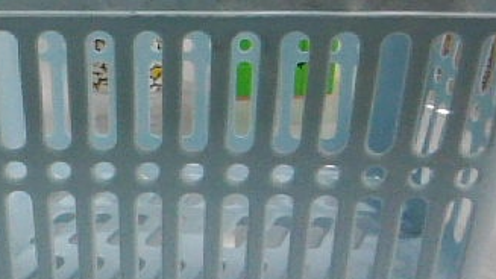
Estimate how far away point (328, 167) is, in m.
0.311
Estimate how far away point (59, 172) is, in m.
0.322
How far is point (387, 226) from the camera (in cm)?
32.6
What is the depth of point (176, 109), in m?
0.305
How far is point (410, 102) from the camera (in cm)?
29.9
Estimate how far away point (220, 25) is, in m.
0.286
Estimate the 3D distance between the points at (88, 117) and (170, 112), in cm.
3.4
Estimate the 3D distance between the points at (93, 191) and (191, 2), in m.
0.101
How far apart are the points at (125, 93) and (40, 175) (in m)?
0.053
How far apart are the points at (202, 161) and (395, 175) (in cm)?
8.1
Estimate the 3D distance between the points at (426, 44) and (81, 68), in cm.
13.5
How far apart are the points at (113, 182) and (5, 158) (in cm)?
4.7
